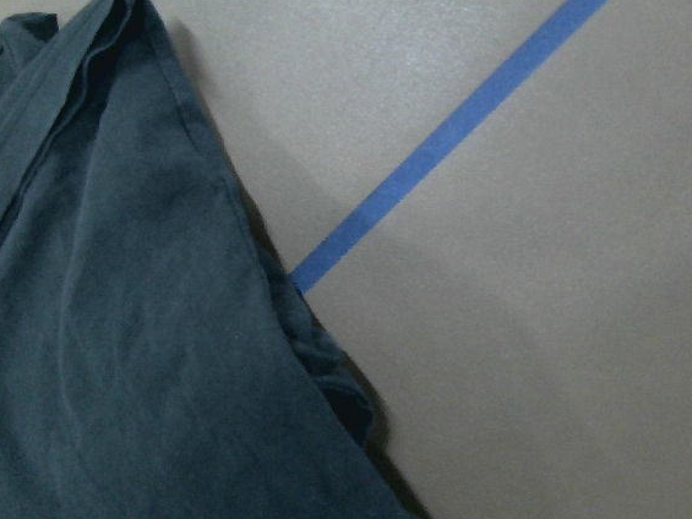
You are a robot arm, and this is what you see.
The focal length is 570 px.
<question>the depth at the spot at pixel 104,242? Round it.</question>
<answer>22 cm</answer>
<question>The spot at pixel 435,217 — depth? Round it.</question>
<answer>20 cm</answer>
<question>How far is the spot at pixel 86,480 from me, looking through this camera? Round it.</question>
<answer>21 cm</answer>
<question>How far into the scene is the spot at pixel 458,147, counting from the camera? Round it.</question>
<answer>20 cm</answer>
